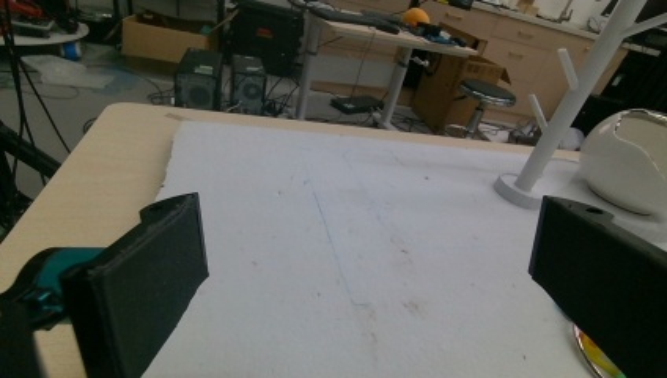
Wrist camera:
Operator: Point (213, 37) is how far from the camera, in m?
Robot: It's 2.300 m away.
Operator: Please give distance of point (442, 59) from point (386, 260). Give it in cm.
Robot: Around 245.9 cm.
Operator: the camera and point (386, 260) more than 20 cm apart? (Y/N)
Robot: Y.
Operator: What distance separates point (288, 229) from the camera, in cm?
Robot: Close to 27.5 cm.
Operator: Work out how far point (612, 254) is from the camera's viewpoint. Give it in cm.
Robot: Close to 7.0 cm.
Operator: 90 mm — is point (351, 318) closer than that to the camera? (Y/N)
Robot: N.
